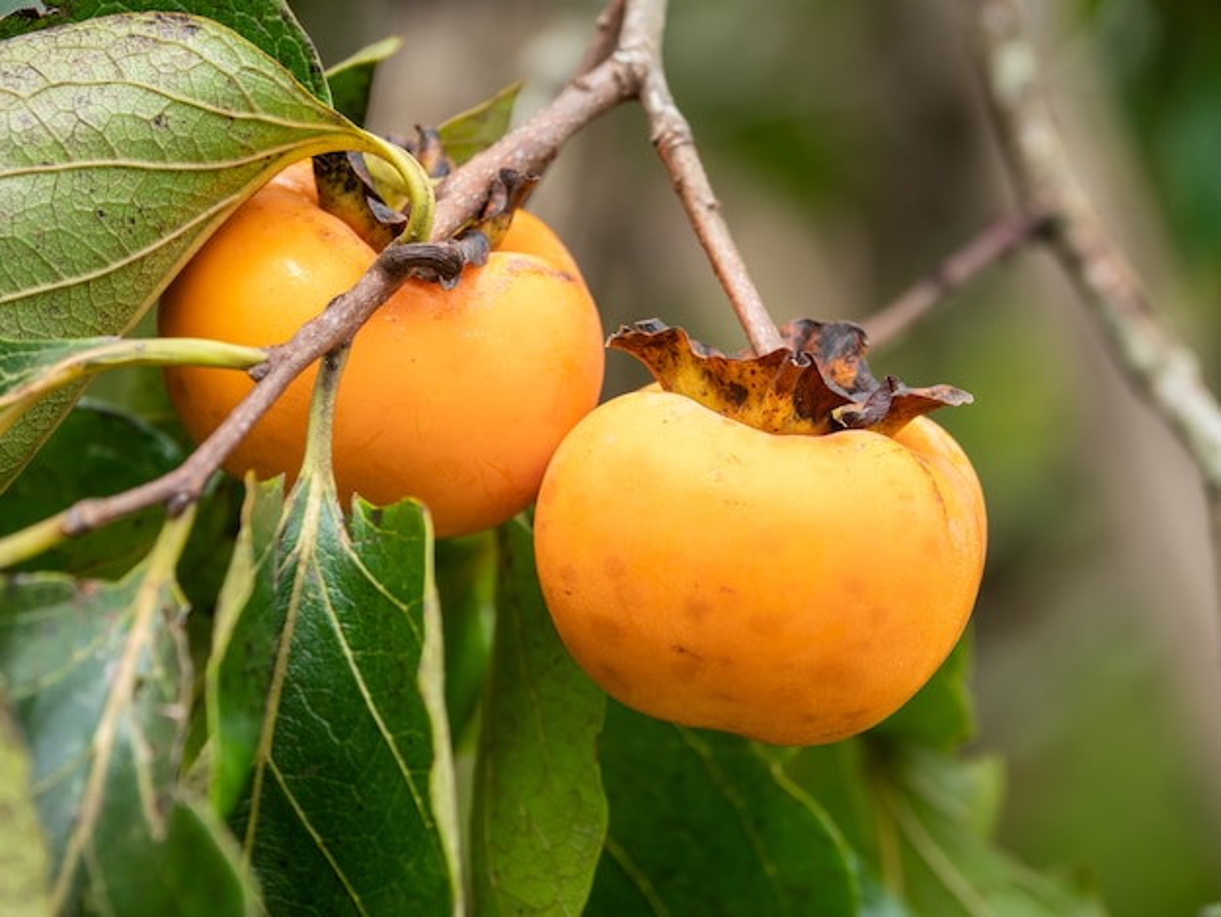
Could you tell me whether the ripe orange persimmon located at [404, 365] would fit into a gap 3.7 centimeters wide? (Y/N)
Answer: N
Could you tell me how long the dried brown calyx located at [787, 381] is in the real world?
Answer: 5.5 centimeters
